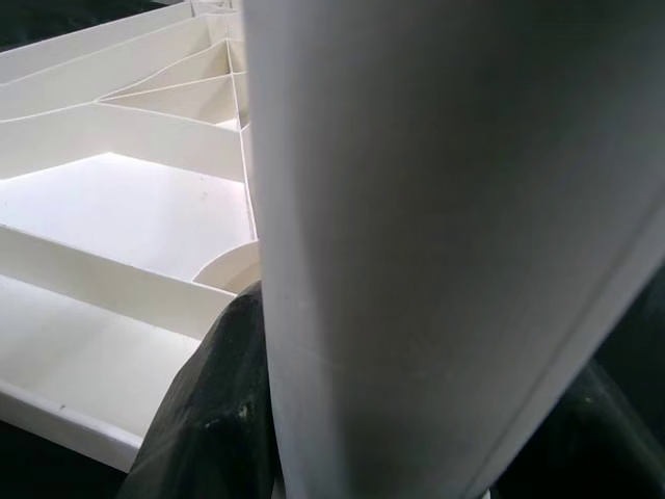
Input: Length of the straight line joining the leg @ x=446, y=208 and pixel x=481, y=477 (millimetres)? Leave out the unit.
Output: 40
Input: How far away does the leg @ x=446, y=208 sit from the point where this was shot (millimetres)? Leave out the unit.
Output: 50
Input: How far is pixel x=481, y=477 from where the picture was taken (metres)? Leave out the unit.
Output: 0.060
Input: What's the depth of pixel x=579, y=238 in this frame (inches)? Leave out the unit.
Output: 2.0
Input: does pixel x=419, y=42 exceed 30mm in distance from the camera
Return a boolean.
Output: true
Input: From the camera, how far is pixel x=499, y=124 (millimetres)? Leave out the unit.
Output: 45
